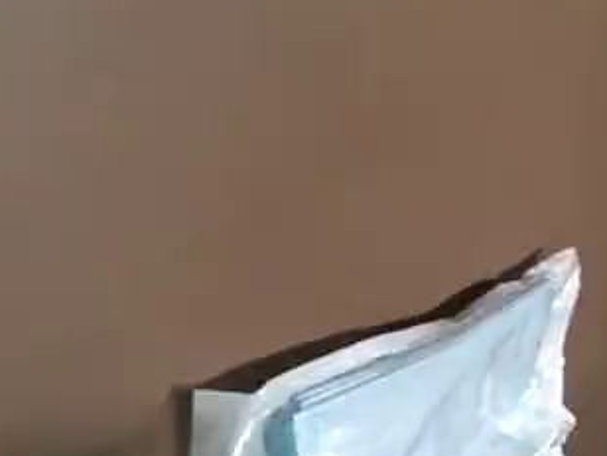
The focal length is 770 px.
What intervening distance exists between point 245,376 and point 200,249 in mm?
50

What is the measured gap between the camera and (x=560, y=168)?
1.261 feet

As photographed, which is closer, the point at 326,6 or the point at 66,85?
the point at 66,85

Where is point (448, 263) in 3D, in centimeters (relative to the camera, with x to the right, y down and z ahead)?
(6.2, 1.5, 32.3)

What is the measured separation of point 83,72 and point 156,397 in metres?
0.09

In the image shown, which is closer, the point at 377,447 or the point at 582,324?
the point at 377,447

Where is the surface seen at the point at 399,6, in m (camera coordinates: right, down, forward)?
(0.032, -0.072, 0.256)

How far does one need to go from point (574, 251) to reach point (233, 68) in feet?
0.81

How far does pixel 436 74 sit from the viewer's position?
281 mm

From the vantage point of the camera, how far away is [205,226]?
0.711 feet

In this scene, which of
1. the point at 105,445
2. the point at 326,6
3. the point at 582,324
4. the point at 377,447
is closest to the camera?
the point at 105,445

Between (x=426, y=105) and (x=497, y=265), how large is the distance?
0.363ft

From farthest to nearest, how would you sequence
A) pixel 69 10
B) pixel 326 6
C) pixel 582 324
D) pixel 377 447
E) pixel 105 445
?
pixel 582 324 → pixel 377 447 → pixel 326 6 → pixel 105 445 → pixel 69 10

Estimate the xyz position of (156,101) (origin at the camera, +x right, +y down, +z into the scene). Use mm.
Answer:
(-35, -30, 195)

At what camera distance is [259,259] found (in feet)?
0.77

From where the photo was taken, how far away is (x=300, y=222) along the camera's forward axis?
9.67 inches

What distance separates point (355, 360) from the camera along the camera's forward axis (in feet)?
0.84

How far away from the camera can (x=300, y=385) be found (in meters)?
0.24

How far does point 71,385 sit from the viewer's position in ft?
0.64

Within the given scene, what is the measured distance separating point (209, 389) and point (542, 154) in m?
0.22

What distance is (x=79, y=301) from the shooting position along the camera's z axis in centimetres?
19.2

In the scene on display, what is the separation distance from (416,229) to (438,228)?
1.7 cm

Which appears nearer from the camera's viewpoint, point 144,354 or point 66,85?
point 66,85
